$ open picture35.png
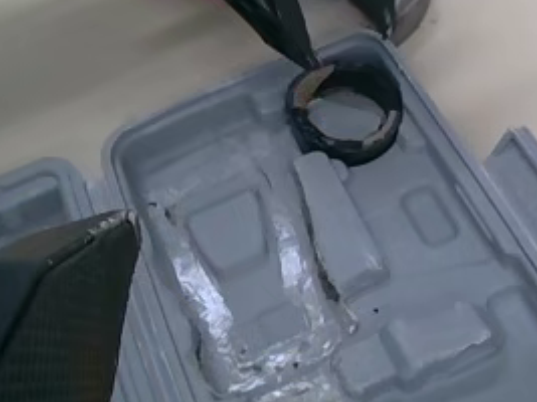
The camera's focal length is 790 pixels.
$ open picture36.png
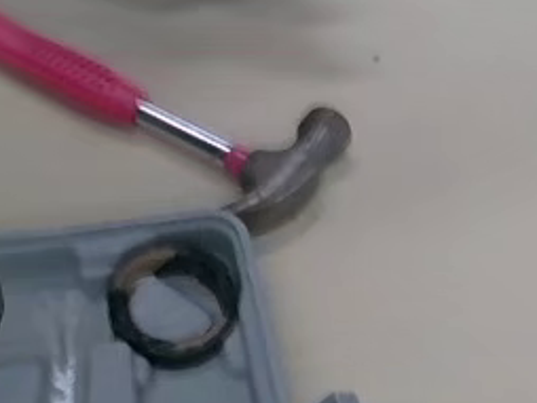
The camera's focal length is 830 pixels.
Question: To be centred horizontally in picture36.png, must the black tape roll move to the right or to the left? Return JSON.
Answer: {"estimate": "right"}

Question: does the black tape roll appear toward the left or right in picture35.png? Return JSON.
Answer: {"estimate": "right"}

